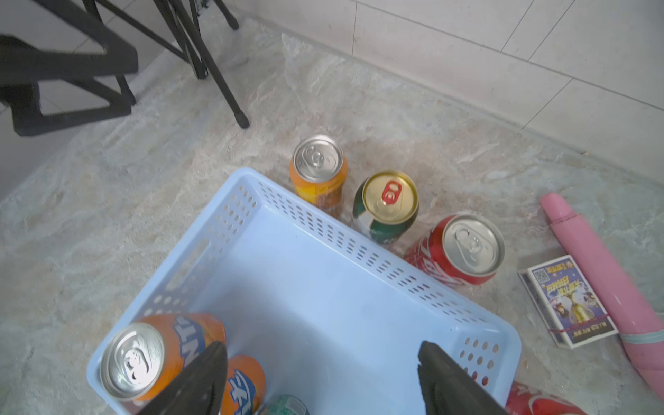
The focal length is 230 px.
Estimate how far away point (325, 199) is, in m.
0.265
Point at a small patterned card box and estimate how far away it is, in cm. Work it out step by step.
Location: (571, 302)
Opposite edges: (542, 317), (592, 289)
Span in the image = √((592 - 542)² + (317 - 289)²) = 57 px
True span ≈ 6.5 cm
Depth = focal length · true span / span in the image = 230 · 6.5 / 57 = 26.2 cm
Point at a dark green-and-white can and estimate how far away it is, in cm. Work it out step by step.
Location: (386, 208)
Opposite edges: (360, 230), (412, 180)
Span in the image = √((412 - 360)² + (230 - 180)²) = 72 px
True span ≈ 7.1 cm
Depth = focal length · true span / span in the image = 230 · 7.1 / 72 = 22.7 cm
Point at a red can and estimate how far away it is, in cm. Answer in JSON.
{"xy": [463, 252], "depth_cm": 21.2}
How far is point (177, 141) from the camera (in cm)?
42.2
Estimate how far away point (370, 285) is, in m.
0.313
